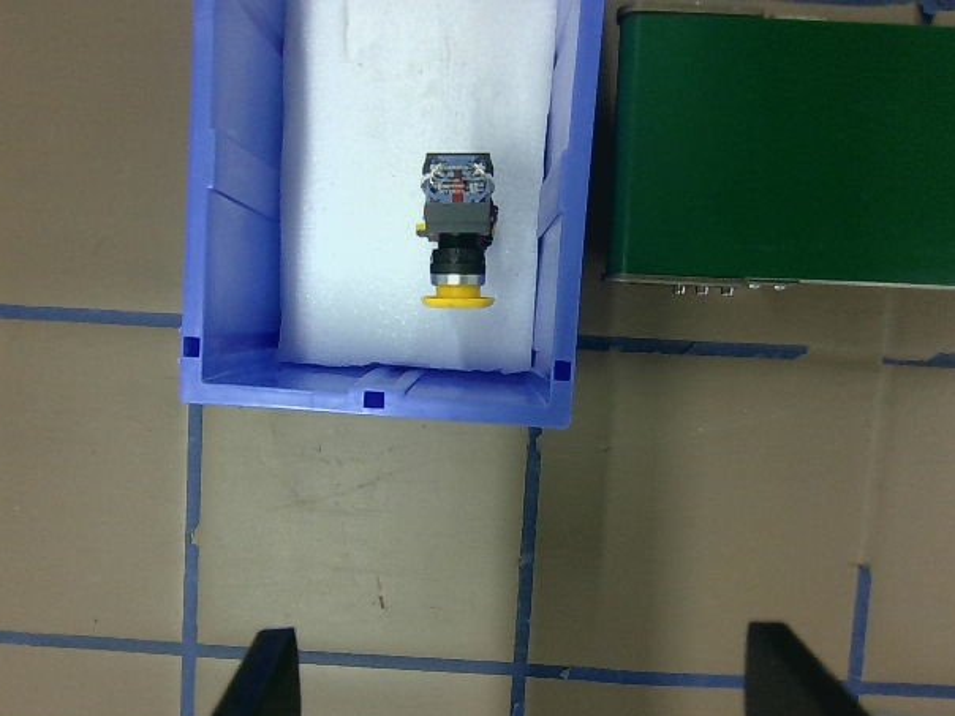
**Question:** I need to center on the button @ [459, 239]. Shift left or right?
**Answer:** To bring the tool in line with the button @ [459, 239], nudge it left.

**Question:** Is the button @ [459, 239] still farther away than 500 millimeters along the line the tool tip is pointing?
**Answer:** nope

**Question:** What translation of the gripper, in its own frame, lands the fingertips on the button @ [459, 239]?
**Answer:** The fingertips will meet the button @ [459, 239] after a gripper-frame move of 14 millimeters left, 105 millimeters up and 224 millimeters forward.

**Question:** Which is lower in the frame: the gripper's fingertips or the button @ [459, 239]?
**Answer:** In the frame, the gripper's fingertips appear lower than the button @ [459, 239].

